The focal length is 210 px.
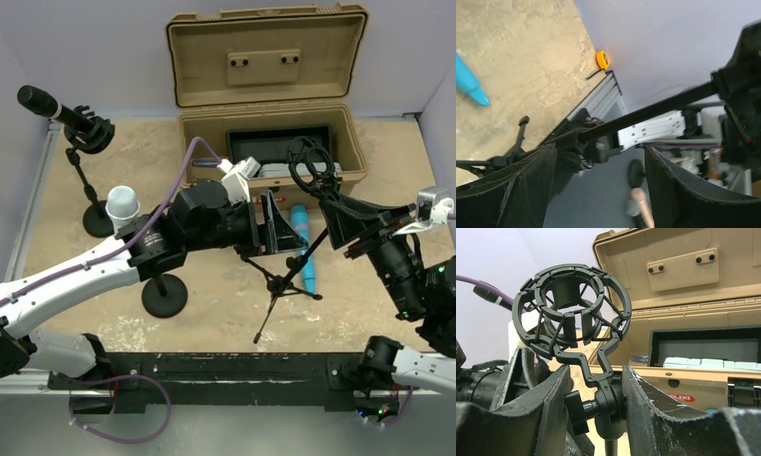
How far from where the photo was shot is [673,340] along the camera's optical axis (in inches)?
24.71

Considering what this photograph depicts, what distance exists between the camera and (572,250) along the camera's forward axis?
31.82 inches

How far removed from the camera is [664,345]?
25.09 inches

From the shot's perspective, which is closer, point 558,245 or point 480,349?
point 480,349

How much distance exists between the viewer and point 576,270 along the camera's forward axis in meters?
0.166

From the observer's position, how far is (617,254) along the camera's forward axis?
596mm

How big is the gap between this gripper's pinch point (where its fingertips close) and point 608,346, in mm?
27

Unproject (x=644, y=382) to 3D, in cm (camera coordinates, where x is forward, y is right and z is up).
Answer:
(11.0, 1.9, -2.1)

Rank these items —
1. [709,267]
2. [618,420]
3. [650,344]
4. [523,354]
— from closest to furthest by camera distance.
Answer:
[618,420] < [523,354] < [709,267] < [650,344]

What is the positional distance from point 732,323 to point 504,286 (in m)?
0.816

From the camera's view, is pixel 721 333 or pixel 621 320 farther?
pixel 721 333

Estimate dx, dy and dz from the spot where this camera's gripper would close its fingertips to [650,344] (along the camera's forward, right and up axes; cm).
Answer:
(46.9, 13.1, 2.2)

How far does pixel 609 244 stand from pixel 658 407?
582 millimetres

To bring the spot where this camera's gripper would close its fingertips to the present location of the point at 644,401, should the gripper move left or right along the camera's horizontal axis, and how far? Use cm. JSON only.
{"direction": "right", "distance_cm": 2.4}

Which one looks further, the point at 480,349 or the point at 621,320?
the point at 480,349

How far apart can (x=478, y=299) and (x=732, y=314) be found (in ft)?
2.716

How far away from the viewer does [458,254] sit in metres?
0.690

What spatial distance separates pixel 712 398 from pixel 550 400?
17.80 inches

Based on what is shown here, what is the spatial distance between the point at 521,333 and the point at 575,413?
0.074m

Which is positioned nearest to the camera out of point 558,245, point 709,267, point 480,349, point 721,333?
point 709,267

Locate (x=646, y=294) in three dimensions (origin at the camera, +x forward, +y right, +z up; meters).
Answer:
(0.643, 0.116, 0.144)

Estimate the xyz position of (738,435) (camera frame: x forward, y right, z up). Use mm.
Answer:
(32, 20, -14)

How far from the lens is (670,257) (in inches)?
21.65

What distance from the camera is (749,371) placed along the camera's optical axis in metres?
0.402

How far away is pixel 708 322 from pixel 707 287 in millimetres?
91

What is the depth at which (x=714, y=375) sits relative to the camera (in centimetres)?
38.6

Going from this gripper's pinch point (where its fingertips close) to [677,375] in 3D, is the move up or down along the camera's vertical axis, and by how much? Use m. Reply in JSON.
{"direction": "down", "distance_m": 0.039}
